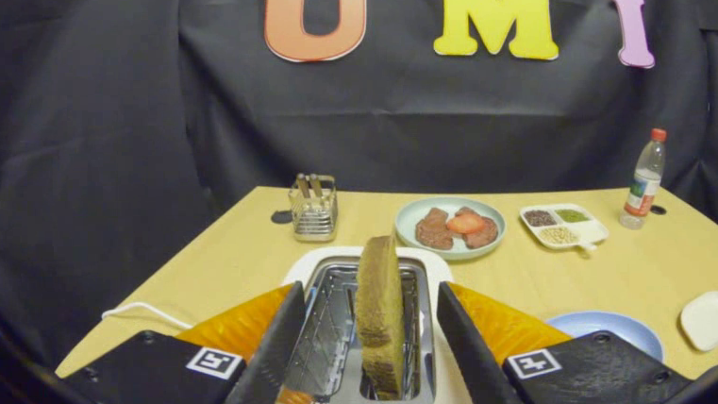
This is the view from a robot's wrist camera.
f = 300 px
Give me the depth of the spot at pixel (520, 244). around 48.3 centimetres
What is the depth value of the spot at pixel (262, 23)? around 68.1 centimetres
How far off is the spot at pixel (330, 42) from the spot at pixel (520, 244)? around 70.2 centimetres
